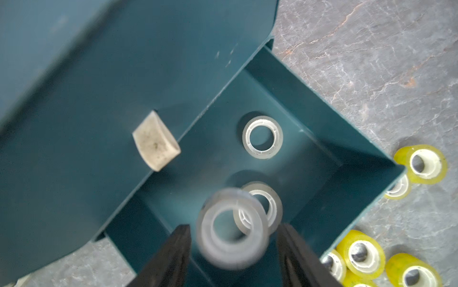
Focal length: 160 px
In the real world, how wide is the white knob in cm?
1.5 centimeters
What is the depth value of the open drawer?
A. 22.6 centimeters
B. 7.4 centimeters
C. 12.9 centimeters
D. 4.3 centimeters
C. 12.9 centimeters
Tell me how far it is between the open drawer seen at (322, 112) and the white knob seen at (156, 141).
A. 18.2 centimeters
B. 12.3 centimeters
B. 12.3 centimeters
